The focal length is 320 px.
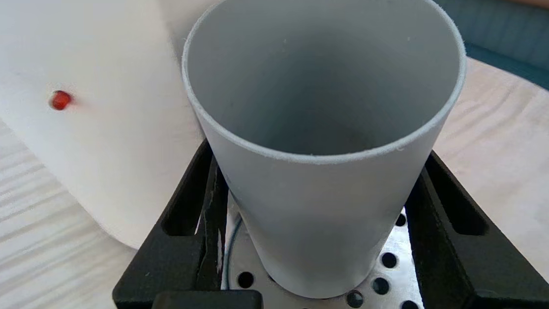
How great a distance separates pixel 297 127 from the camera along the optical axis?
150mm

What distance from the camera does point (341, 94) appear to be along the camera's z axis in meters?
0.134

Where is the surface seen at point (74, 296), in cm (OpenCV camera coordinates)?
(-13.0, 9.3, 21.1)

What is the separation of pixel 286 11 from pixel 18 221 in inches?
10.82

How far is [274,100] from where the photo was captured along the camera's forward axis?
133mm

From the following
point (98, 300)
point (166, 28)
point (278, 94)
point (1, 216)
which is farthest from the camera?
point (1, 216)

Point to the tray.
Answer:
[390, 262]

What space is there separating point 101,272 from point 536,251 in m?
0.290

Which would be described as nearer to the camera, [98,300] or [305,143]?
[305,143]

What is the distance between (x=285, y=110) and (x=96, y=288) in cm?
17.8

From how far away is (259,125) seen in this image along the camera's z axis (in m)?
0.134

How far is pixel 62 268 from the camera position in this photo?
22.5cm

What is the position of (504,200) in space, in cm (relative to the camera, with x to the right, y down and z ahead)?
(17.1, 3.5, 23.3)

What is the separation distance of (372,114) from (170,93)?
7.8 centimetres

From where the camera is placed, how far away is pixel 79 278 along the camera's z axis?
0.718 ft

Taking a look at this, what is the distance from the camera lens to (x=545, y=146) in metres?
0.264

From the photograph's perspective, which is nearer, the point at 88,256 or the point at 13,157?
the point at 88,256

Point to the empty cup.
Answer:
[321,169]

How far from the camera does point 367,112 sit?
0.130 metres
